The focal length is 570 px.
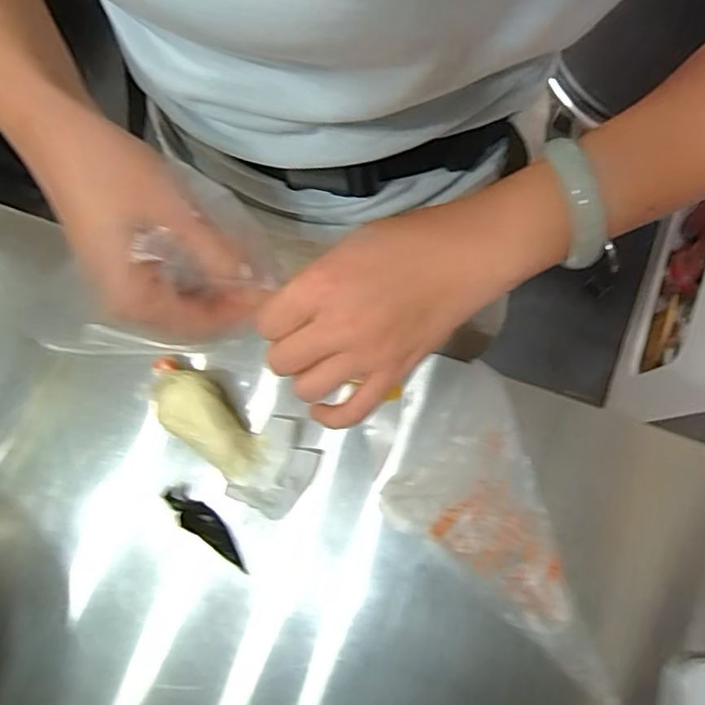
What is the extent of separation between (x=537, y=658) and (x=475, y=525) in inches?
32.61

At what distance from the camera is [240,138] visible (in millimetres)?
320

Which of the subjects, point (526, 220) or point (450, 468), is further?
point (450, 468)

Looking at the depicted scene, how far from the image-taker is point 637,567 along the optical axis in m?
0.985

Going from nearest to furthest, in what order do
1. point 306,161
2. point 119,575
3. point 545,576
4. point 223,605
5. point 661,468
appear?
1. point 306,161
2. point 545,576
3. point 661,468
4. point 119,575
5. point 223,605

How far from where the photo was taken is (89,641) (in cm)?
151.1

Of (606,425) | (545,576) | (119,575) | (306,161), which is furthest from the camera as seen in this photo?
(119,575)

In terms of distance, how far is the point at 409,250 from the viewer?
0.265 metres

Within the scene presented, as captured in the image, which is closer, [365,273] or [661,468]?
[365,273]

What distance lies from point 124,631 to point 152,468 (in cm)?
43.9

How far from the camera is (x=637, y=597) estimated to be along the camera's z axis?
3.150ft

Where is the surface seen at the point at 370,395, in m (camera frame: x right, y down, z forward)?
(0.009, 0.021, 0.279)

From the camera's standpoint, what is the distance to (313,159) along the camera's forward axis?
0.315 meters

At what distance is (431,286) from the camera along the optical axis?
265 mm

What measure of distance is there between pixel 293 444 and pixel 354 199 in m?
0.210

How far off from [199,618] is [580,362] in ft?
4.923

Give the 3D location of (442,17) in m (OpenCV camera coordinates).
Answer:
(0.030, -0.112, 0.190)

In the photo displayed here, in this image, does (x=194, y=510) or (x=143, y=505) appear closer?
(x=194, y=510)

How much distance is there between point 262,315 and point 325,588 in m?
1.496

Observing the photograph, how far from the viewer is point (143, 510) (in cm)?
165.7

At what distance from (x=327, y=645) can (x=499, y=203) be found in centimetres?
151.4

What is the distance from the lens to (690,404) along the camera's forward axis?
891 mm

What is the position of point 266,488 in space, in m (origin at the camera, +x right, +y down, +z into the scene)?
(-0.070, 0.110, 0.467)
